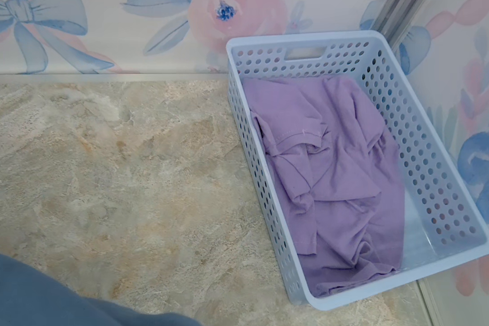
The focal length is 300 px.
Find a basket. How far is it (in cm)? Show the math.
Position in the image: (446, 233)
Edge pixels: (311, 34), (396, 286)
Apparent size = sqrt((396 - 311)^2 + (286 - 34)^2) = 266 px
Real size ≈ 34.4 cm
Distance = focal length * real size / apparent size = 300 * 34.4 / 266 = 38.8 cm
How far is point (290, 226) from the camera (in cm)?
39.5
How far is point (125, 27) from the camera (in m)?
0.419
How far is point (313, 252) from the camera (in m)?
0.386
